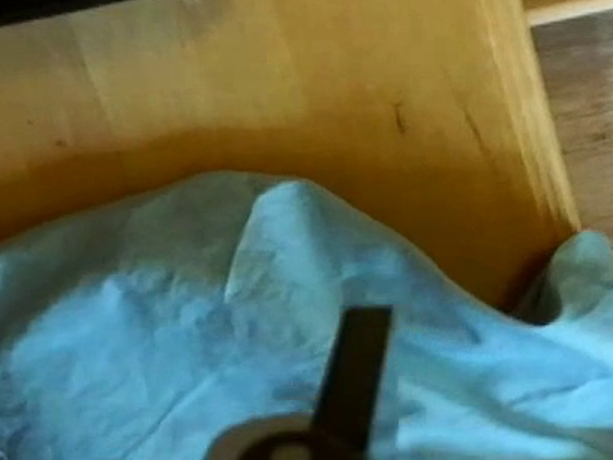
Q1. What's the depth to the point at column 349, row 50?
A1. 471 millimeters

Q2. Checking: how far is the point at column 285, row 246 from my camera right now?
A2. 467 millimeters

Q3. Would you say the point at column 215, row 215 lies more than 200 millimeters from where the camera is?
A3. Yes

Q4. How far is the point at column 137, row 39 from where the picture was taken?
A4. 486 millimeters

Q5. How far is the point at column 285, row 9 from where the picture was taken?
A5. 469 millimeters

